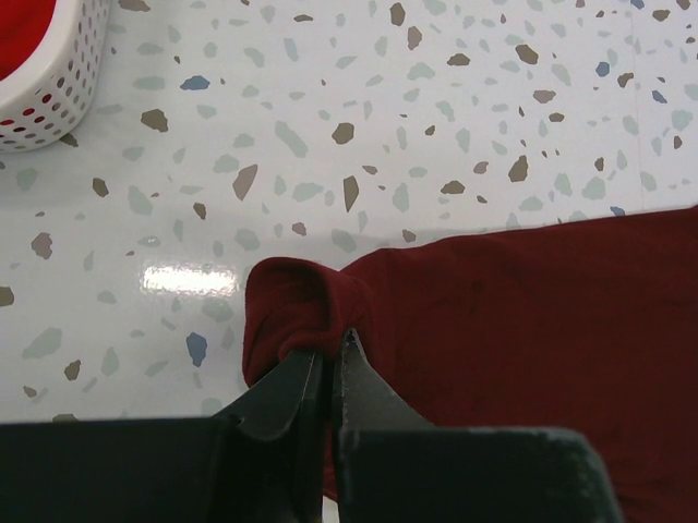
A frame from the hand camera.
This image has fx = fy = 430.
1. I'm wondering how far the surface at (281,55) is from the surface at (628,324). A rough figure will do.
33 centimetres
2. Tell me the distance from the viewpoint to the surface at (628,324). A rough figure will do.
32 centimetres
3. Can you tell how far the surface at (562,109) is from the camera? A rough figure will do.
35 centimetres
